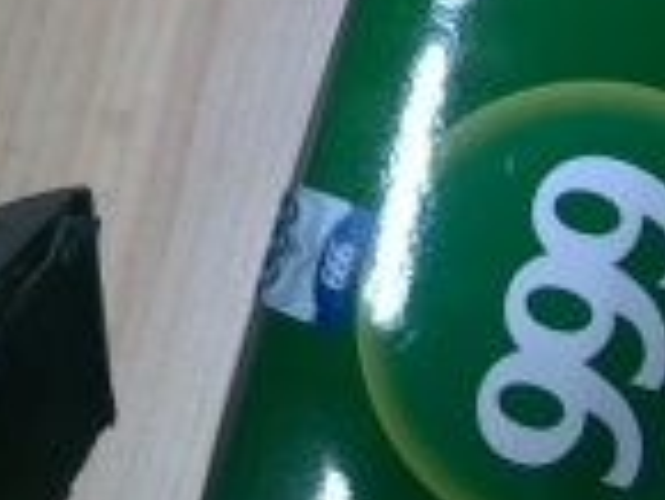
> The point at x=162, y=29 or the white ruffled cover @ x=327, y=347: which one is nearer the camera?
No white ruffled cover in view, so I can't say.
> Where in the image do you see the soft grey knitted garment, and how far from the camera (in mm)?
I can't spot any soft grey knitted garment.
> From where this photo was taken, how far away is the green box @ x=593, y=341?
about 115mm
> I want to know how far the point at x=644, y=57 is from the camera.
about 115mm
